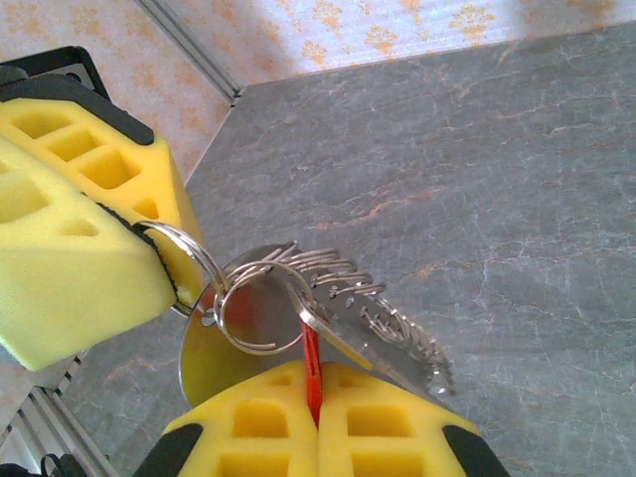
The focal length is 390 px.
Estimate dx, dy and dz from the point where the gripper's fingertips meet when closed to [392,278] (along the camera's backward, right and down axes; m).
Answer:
(-0.338, 0.077, 0.013)

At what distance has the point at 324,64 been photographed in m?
0.71

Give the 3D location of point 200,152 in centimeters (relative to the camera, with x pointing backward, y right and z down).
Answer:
(-89.5, -28.1, -19.1)

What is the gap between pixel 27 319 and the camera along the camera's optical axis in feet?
0.23

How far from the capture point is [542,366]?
1.043 feet

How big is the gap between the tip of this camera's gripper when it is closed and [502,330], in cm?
30.5

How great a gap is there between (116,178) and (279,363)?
58mm

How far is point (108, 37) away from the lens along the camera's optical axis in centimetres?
71.6

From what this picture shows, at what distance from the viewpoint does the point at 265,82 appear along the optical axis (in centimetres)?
82.1

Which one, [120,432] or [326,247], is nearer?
[326,247]

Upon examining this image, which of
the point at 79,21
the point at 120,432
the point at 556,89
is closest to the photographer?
the point at 556,89

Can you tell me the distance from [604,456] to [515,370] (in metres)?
0.08

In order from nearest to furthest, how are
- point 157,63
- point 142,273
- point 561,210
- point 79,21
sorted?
point 142,273 → point 561,210 → point 79,21 → point 157,63

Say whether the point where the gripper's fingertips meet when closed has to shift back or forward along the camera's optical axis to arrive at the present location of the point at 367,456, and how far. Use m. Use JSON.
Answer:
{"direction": "back", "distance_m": 0.035}

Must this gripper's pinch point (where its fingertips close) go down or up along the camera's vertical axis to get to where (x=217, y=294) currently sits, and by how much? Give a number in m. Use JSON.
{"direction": "up", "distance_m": 0.023}

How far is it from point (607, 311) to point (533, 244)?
3.27 inches

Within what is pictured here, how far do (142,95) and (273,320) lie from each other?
83.2 cm

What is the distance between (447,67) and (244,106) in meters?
0.43

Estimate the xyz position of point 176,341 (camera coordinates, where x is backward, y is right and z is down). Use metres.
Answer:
(-0.568, -0.214, 0.156)

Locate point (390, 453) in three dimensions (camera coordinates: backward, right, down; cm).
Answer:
(-5.8, 1.0, 3.3)

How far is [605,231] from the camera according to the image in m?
0.34

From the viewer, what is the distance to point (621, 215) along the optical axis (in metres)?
0.34

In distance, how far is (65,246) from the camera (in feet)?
0.21

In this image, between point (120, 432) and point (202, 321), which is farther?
point (120, 432)

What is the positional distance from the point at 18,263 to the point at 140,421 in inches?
22.04

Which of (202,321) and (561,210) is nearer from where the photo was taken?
(202,321)

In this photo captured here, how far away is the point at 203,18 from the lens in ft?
2.47
